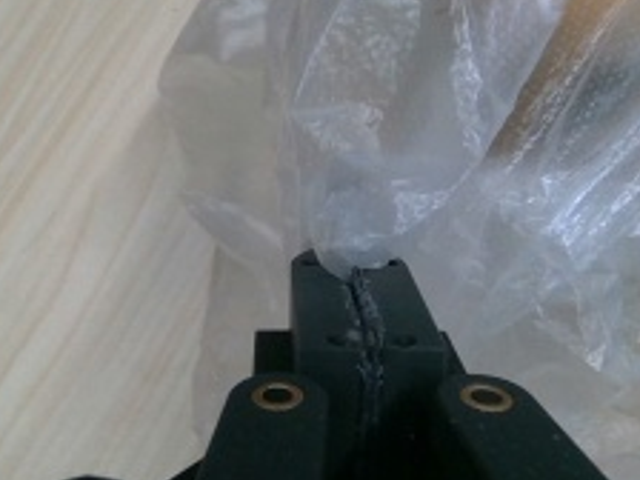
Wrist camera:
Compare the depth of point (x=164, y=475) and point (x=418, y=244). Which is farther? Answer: Point (x=164, y=475).
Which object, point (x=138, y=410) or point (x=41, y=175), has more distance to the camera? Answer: Point (x=41, y=175).
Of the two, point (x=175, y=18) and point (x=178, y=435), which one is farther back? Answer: Point (x=175, y=18).
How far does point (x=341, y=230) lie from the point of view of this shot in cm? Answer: 10.6 centimeters.
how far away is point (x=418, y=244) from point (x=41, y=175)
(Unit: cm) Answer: 19.6 centimeters.
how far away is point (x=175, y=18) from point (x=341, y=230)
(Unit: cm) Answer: 21.4 centimeters.
